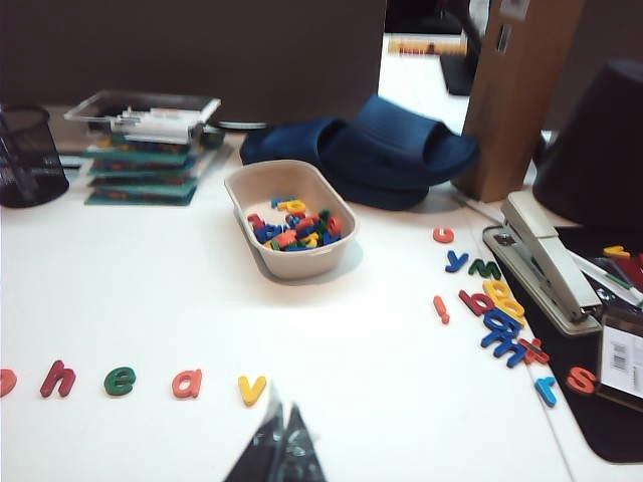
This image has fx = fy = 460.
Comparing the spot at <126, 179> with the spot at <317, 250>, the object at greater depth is the spot at <126, 179>.
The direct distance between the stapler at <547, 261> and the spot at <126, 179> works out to 0.499 m.
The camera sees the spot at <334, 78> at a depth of 0.686 m.
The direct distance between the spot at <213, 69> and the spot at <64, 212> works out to 0.292 m.
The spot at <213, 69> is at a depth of 0.679 m.
